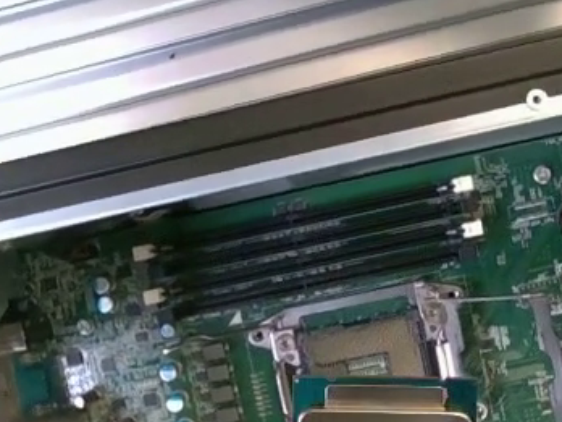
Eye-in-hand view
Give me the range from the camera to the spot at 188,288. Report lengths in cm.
30.9 cm.
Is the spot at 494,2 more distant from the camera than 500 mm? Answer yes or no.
No.
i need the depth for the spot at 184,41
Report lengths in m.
0.343 m.
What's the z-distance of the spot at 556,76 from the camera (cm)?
14.7 cm.
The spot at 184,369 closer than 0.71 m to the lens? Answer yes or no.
Yes.
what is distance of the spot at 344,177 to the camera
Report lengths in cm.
30.1 cm.
